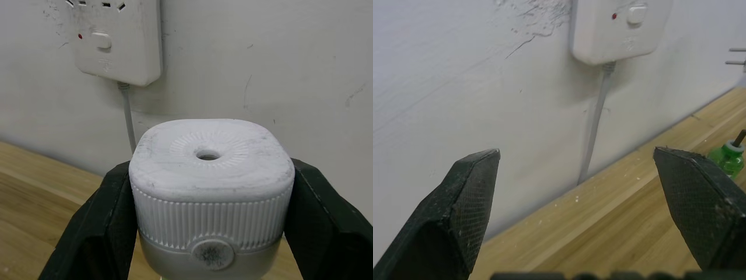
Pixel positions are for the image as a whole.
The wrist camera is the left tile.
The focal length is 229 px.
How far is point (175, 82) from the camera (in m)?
0.219
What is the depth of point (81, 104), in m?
0.293
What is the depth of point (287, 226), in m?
0.083
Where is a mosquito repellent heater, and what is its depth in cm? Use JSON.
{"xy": [211, 183], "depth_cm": 6.7}
